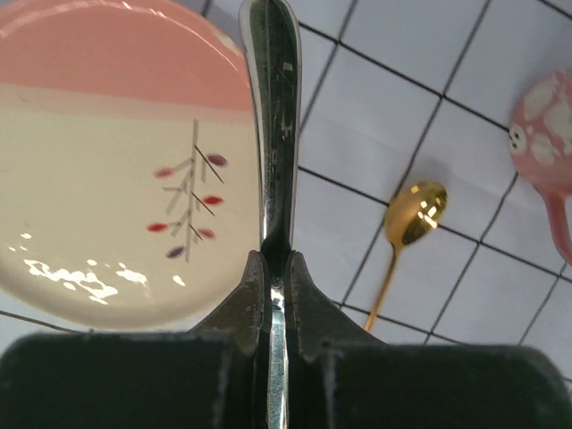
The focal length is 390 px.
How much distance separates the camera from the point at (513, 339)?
Close to 32.6 centimetres.
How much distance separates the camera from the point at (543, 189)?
Close to 26.1 centimetres.
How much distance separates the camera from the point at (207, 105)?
Close to 23.6 centimetres.
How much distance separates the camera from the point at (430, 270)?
Close to 29.7 centimetres.
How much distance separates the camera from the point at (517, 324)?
Close to 32.3 centimetres.
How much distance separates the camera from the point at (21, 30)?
Close to 21.0 centimetres.
